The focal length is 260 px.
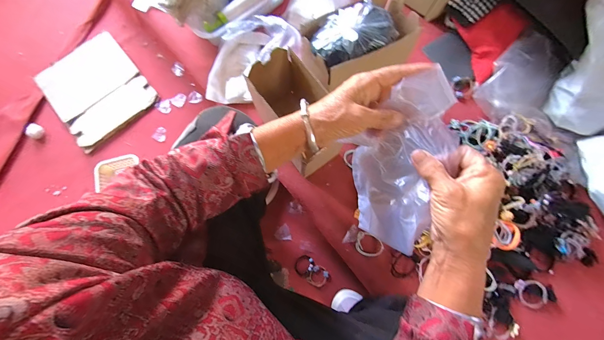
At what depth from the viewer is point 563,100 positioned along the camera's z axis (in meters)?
0.58

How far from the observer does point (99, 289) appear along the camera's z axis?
0.453ft

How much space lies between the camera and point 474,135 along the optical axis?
1.950 feet

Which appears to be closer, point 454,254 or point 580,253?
point 454,254

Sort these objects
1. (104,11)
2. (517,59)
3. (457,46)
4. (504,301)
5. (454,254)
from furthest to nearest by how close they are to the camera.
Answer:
(104,11), (457,46), (517,59), (504,301), (454,254)

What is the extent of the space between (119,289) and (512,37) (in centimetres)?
85.4

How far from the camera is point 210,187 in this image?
28.5 cm

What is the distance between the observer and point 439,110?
267 millimetres

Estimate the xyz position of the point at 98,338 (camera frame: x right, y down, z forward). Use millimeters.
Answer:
(-109, 90, 138)

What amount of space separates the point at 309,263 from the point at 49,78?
1.09 meters

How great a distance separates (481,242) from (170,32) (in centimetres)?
89.8

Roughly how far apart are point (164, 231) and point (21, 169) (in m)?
1.02

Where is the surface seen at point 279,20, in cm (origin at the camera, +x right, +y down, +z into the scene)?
(-5.3, -36.1, 62.6)

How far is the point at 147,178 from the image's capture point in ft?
0.89

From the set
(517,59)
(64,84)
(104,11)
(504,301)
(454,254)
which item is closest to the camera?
(454,254)

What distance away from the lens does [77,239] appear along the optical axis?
0.589 ft

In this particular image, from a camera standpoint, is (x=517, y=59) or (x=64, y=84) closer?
(x=517, y=59)

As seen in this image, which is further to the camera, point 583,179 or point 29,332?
point 583,179

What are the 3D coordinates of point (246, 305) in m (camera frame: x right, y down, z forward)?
(-0.055, 0.134, 0.256)

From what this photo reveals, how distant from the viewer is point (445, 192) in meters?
0.24

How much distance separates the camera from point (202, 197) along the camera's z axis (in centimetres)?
28.5

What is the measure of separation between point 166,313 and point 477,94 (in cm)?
73.0
